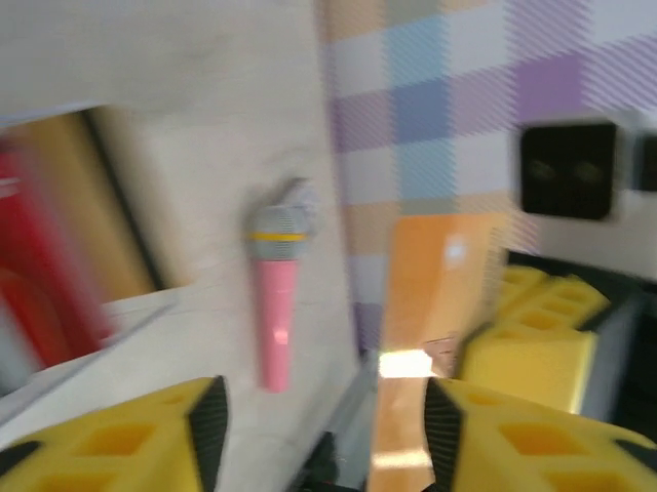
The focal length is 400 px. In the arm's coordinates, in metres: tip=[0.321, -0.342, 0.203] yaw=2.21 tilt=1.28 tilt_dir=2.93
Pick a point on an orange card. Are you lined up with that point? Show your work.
Orange card: at (421, 296)
Where the gripper would land, going straight down: left of the image
Gap right in the image ~ 0.016 m
Gap up in the image ~ 0.025 m
Image right, in the arm's axes = (cos(yaw), sin(yaw)) = (cos(2.21), sin(2.21)) = (-0.597, 0.803)
Image up, in the arm's axes = (-sin(yaw), cos(yaw)) = (-0.803, -0.597)
Move = gap right * image right + gap up * image up = 0.016 * (-0.597, 0.803) + 0.025 * (-0.803, -0.597) = (-0.030, -0.002) m
Goal = tip + move = (0.321, -0.342) + (-0.030, -0.002) = (0.291, -0.344) m
Distance to move = sqrt((-0.030)**2 + (-0.002)**2) = 0.030 m
Lined up (within 0.02 m)? 0.030 >= 0.02, so no
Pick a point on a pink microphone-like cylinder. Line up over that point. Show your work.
Pink microphone-like cylinder: at (275, 308)
Where the gripper would land, going straight down: left of the image
Gap right in the image ~ 0.252 m
Gap up in the image ~ 0.046 m
Image right, in the arm's axes = (cos(yaw), sin(yaw)) = (cos(2.21), sin(2.21)) = (-0.597, 0.803)
Image up, in the arm's axes = (-sin(yaw), cos(yaw)) = (-0.803, -0.597)
Move = gap right * image right + gap up * image up = 0.252 * (-0.597, 0.803) + 0.046 * (-0.803, -0.597) = (-0.187, 0.175) m
Goal = tip + move = (0.321, -0.342) + (-0.187, 0.175) = (0.134, -0.167) m
Distance to move = sqrt((-0.187)**2 + 0.175**2) = 0.256 m
Lined up to begin with (within 0.02 m)? 0.256 >= 0.02, so no
